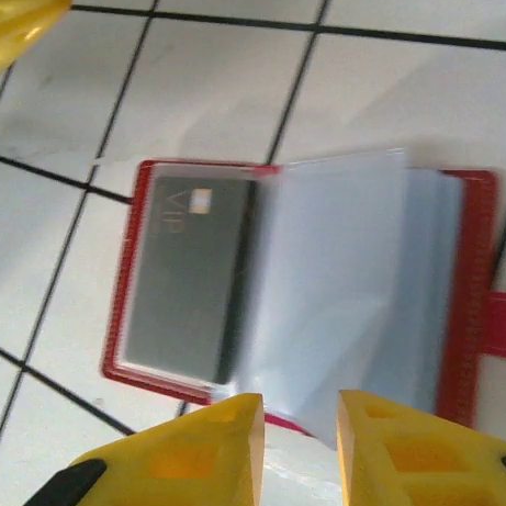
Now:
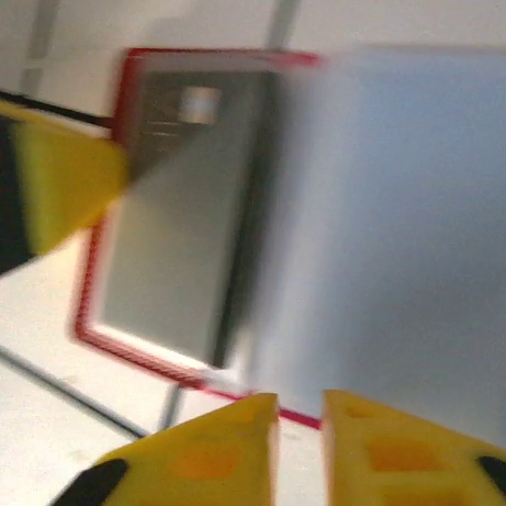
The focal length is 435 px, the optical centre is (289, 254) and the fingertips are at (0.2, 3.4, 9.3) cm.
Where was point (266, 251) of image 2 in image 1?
[250, 301]
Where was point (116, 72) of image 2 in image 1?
[136, 176]
